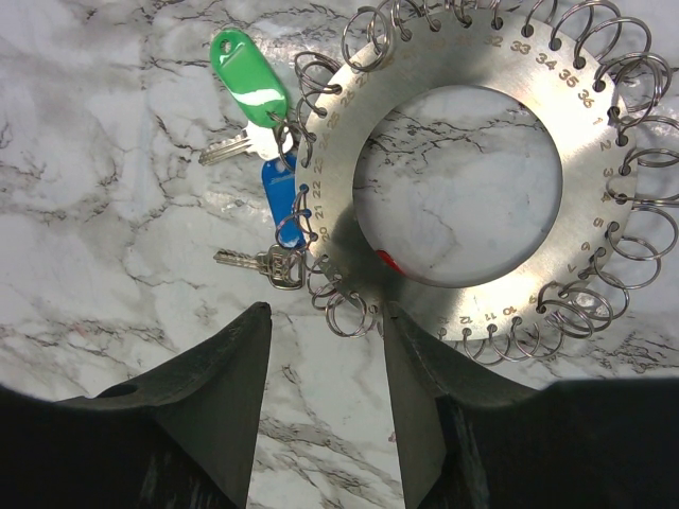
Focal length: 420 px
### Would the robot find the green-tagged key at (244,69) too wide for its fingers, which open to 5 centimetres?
no

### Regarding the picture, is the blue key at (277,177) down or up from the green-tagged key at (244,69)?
down

